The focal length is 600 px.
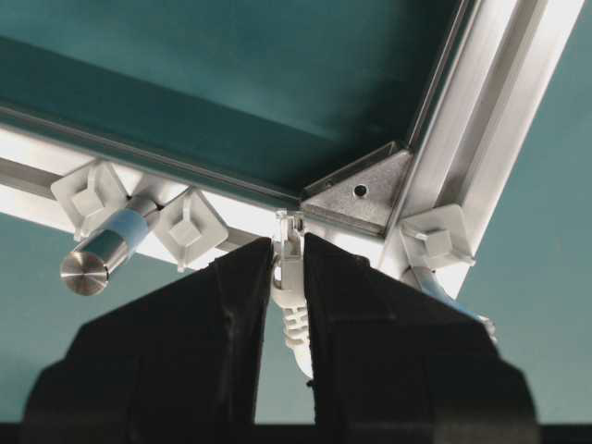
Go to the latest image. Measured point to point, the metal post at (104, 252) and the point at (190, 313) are 0.067 meters apart.
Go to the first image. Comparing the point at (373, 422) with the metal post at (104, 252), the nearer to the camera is the point at (373, 422).
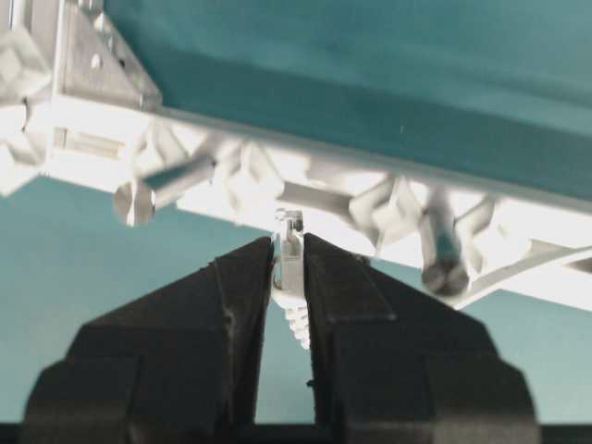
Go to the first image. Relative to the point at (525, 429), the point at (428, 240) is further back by 0.120 meters.
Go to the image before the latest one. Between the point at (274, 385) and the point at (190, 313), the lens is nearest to the point at (190, 313).
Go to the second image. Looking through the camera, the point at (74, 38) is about 0.207 meters away.
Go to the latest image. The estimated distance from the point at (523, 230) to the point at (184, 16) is 0.143 meters.
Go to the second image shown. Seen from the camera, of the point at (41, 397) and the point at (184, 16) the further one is the point at (184, 16).
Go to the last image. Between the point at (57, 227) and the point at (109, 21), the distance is 0.090 meters.
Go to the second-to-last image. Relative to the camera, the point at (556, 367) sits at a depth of 0.247 meters.
